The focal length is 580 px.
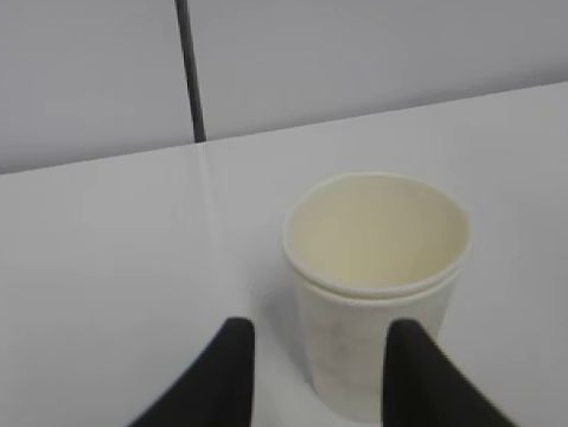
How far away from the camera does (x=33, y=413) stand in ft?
0.856

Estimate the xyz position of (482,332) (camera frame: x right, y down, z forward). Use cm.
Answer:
(9.7, 5.9, 28.6)

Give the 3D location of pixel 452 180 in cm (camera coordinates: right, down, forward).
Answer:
(11.5, -2.2, 39.4)

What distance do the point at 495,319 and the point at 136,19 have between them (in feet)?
0.949

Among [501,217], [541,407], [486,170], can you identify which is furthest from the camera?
[486,170]

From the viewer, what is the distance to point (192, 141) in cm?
45.3

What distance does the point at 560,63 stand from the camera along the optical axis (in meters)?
0.514

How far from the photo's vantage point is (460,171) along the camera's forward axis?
0.403 meters

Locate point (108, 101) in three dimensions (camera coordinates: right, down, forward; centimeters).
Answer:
(-12.3, -7.9, 41.7)

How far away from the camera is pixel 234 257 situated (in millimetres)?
339

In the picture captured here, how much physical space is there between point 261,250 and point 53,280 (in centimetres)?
11.4

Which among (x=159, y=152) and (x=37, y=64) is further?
(x=159, y=152)

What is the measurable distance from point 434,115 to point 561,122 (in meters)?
0.099

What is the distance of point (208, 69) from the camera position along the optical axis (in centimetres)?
42.0

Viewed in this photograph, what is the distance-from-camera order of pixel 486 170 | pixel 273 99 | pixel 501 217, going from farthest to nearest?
pixel 273 99
pixel 486 170
pixel 501 217

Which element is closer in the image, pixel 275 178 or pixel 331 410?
pixel 331 410

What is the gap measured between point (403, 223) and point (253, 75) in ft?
0.724

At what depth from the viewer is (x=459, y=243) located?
0.220 metres

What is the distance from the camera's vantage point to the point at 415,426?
0.093m

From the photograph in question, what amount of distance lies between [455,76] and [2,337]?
386mm

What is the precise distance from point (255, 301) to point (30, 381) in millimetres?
109

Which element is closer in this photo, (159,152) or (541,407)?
(541,407)

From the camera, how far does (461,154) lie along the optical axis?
420mm
